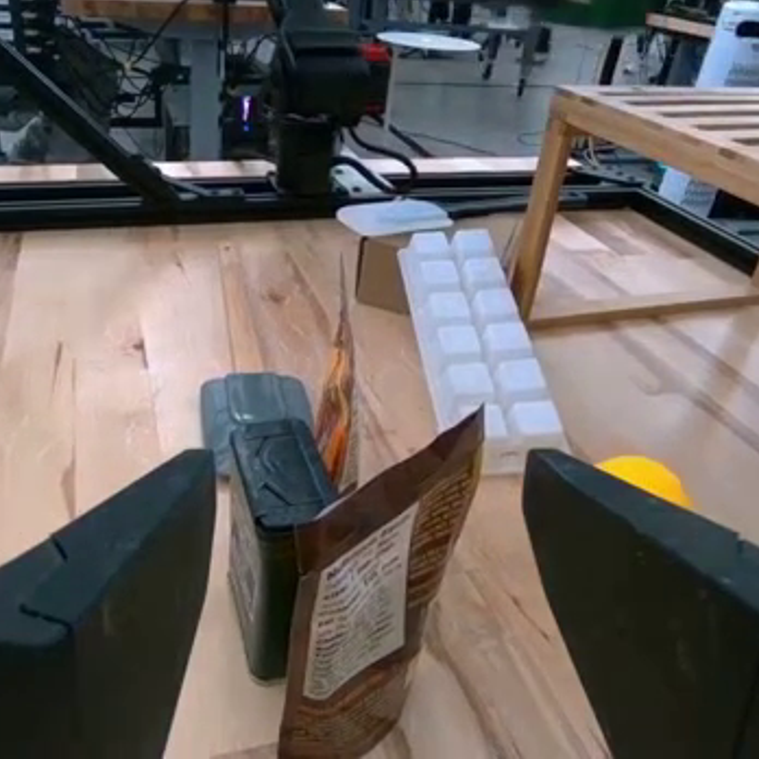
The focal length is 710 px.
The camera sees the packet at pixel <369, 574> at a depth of 199 millimeters.
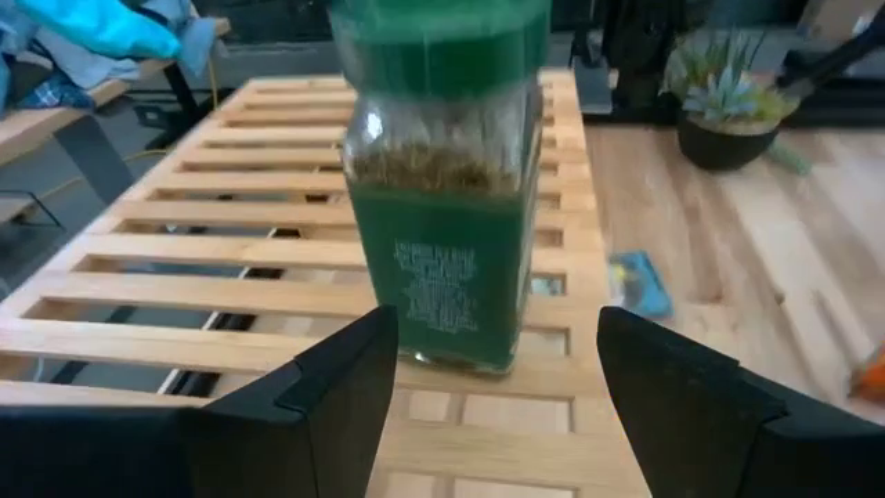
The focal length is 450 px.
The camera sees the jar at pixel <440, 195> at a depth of 103 millimeters.
